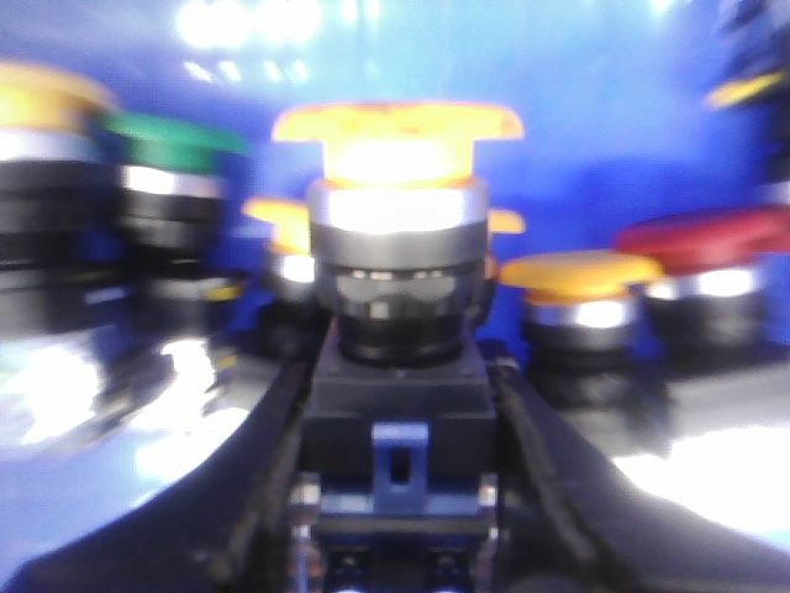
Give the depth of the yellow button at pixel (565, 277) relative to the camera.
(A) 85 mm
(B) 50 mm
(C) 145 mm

C

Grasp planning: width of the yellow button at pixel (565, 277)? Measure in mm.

13 mm.

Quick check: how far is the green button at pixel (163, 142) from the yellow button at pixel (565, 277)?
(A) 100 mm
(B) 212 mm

A

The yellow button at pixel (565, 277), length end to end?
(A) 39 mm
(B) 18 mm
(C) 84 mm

A

